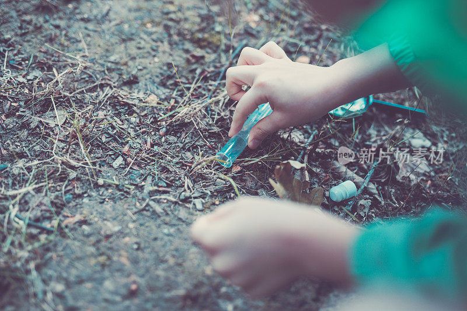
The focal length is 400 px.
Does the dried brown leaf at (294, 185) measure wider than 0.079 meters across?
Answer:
Nope.
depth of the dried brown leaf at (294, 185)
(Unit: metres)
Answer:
0.351 meters.
